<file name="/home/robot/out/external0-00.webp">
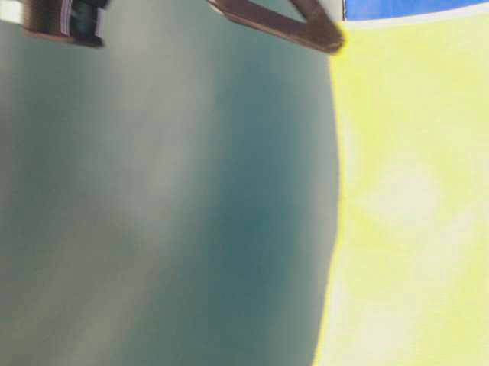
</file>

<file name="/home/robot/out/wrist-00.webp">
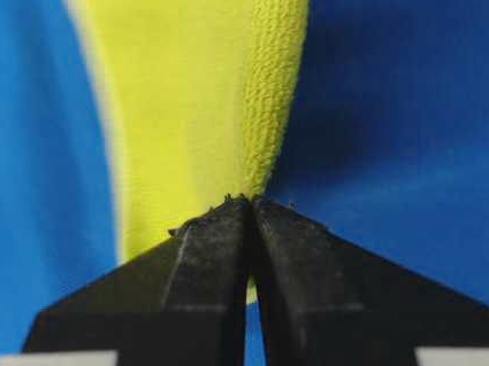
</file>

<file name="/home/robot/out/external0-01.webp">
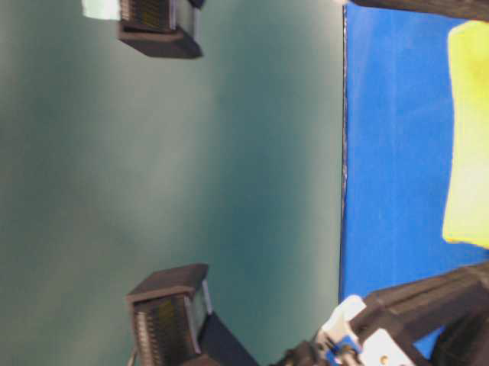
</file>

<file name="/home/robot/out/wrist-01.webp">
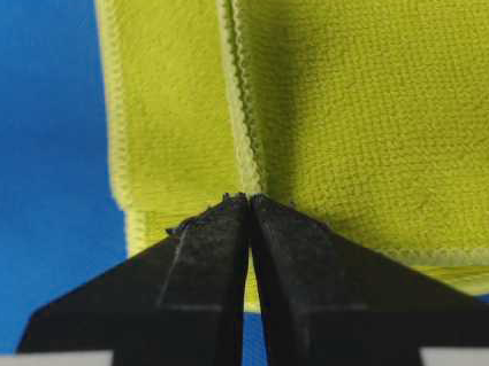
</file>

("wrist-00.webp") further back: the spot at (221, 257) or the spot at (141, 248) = the spot at (141, 248)
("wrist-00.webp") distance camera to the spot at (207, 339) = 0.081 m
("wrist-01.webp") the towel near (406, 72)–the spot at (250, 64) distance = 0.036 m
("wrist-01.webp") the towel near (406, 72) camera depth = 0.174 m
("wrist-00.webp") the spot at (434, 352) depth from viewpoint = 0.078 m
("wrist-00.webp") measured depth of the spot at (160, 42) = 0.289 m
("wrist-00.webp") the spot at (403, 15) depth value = 0.293 m
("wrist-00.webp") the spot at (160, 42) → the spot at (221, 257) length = 0.192 m
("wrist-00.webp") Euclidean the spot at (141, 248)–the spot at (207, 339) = 0.205 m
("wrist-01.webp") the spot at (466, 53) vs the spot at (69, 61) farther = the spot at (69, 61)
